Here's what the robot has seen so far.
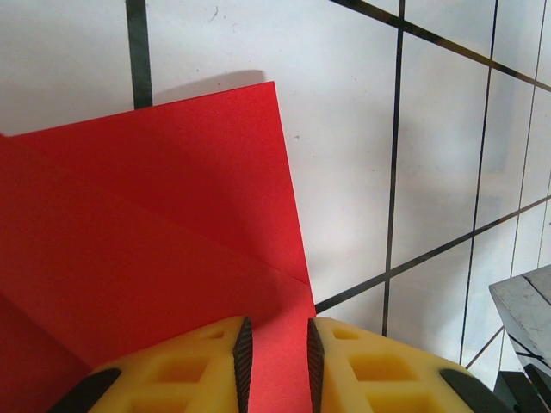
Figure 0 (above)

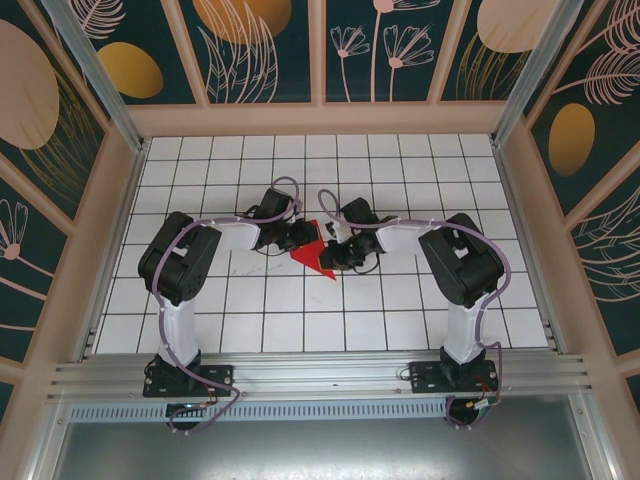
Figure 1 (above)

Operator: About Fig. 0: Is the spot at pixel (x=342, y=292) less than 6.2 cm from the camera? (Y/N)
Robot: N
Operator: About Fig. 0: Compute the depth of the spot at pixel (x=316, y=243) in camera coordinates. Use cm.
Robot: 11.2 cm
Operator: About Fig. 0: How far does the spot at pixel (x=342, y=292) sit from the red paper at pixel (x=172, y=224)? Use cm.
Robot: 7.5 cm
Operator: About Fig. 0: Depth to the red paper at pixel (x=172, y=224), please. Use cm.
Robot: 7.5 cm
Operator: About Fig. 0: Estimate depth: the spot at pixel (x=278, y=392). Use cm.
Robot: 10.4 cm
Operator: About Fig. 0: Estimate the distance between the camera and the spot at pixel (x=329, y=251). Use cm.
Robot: 11.7 cm
